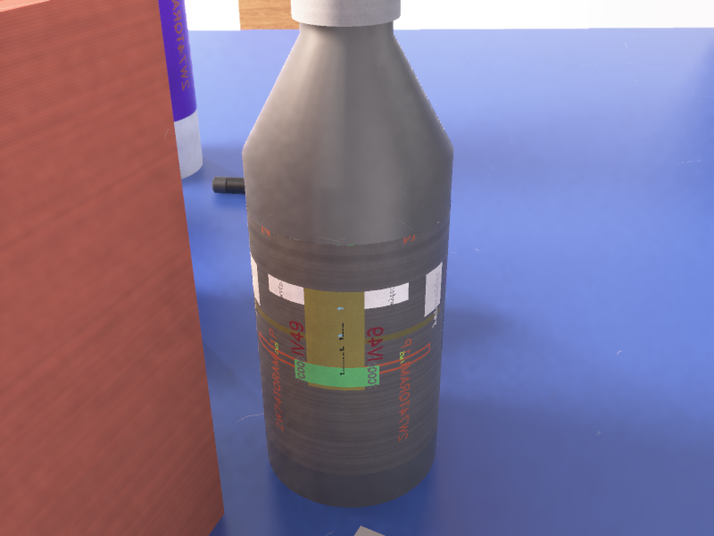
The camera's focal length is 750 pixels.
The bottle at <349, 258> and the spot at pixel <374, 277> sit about one centimetre from each other.
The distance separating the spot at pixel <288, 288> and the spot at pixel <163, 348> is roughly four centimetres.
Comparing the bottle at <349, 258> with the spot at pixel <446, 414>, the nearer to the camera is the bottle at <349, 258>.
